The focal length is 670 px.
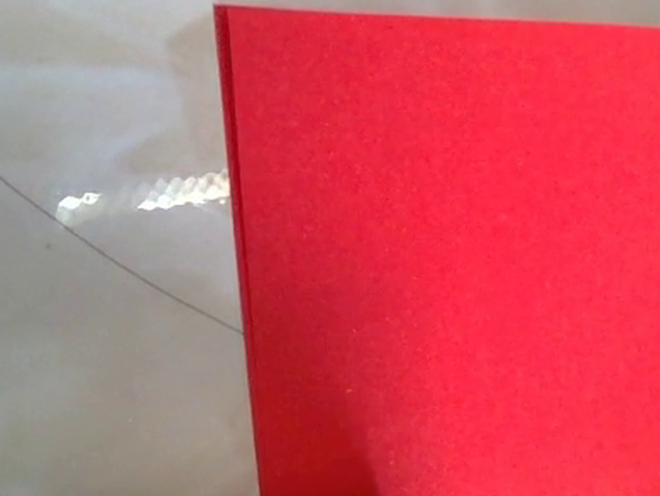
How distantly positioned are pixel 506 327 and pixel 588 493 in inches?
1.62

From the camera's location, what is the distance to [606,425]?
0.376ft

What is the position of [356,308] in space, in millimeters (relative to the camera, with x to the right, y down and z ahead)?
(3, 8, 84)

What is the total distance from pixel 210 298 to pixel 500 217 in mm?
47

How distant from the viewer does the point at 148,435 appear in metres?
0.065

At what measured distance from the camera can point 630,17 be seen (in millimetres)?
95

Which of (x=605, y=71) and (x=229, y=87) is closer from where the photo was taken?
(x=229, y=87)

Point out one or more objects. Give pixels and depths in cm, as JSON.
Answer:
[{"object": "sheet", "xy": [484, 305], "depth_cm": 9.6}]

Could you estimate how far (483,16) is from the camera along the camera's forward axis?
0.263 ft

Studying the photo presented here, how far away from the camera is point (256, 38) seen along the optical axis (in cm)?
6.6

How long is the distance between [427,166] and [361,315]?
2.1 cm

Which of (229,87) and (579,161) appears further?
(579,161)

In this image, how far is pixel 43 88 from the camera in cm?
5.7

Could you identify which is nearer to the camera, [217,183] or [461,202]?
[217,183]

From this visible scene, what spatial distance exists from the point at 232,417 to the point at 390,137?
0.038 m

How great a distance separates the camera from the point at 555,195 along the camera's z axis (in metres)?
0.100

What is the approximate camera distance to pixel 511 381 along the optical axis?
0.331ft

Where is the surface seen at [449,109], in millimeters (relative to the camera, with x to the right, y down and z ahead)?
(16, -18, 87)
